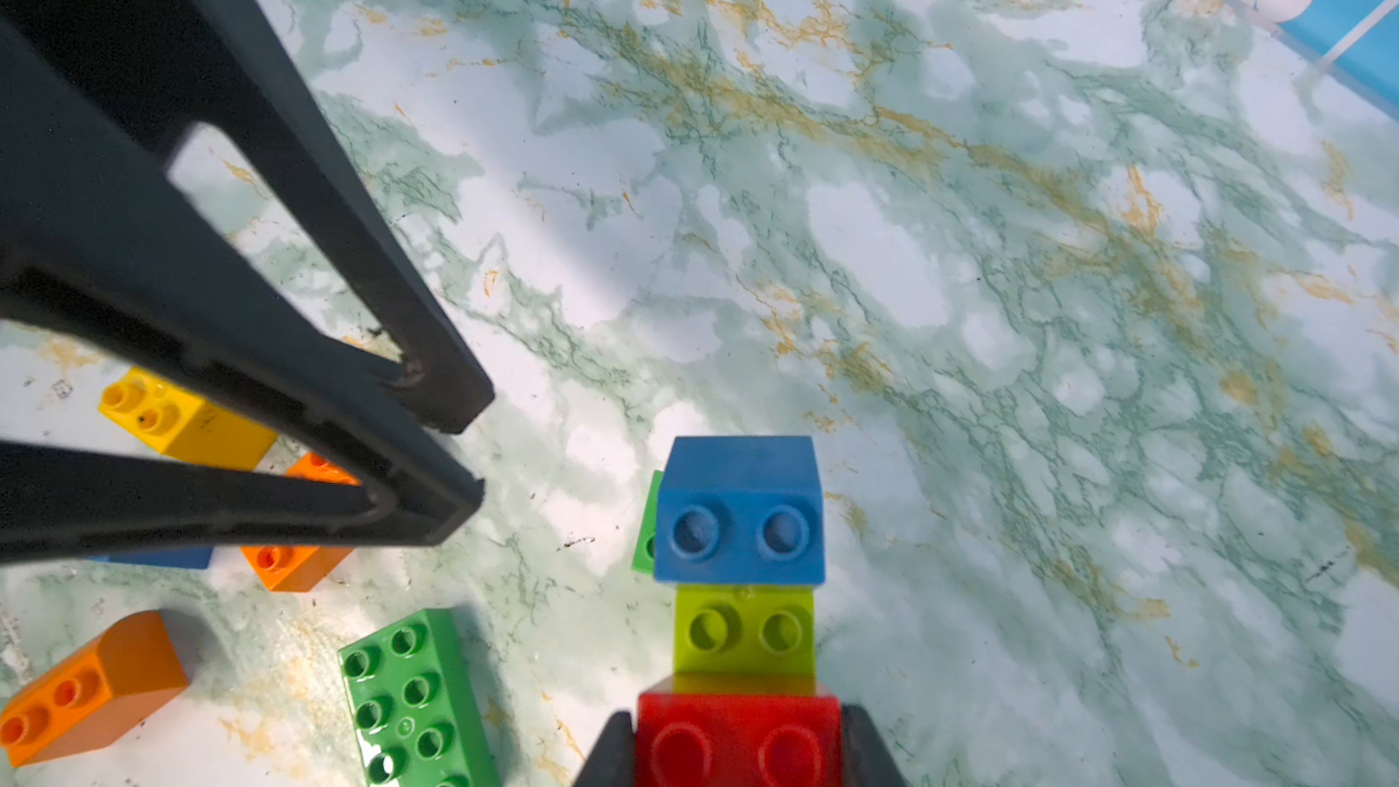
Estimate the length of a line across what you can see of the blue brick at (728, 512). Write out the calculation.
Real size ≈ 3.0 cm
Edges: (656, 512), (823, 512)
Size in pixels = 823 − 656 = 167 px
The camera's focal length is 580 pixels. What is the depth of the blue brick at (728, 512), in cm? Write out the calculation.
Distance = focal length × real size ÷ size in pixels = 580 × 3.0 ÷ 167 = 10.4 cm
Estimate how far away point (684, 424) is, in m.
0.24
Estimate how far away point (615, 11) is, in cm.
30.4
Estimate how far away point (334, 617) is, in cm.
21.7
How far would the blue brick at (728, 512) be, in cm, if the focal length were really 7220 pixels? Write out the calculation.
Distance = focal length × real size ÷ size in pixels = 7220 × 3.0 ÷ 167 = 129.7 cm
